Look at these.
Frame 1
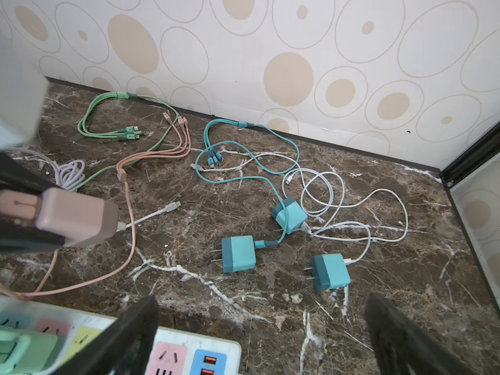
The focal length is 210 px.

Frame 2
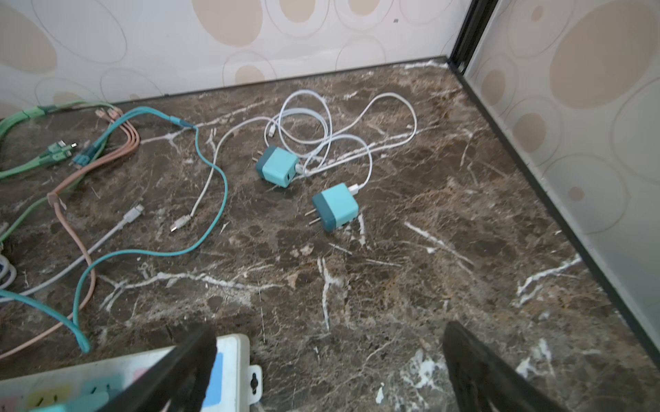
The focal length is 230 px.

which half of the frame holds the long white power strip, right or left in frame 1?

left

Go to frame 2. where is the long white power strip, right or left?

left

